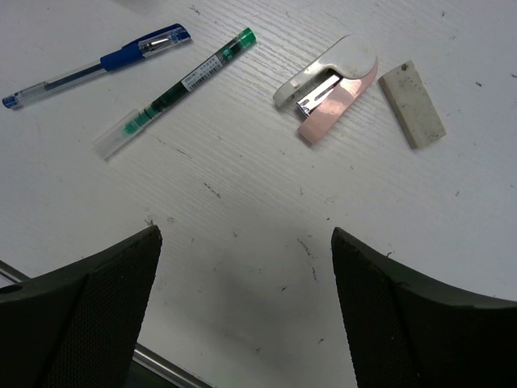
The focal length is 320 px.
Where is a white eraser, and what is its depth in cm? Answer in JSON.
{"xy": [409, 101], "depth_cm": 20.3}
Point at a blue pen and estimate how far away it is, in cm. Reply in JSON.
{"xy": [140, 48], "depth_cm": 21.7}
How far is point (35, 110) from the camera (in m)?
0.24
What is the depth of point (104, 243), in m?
0.25
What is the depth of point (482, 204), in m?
0.22
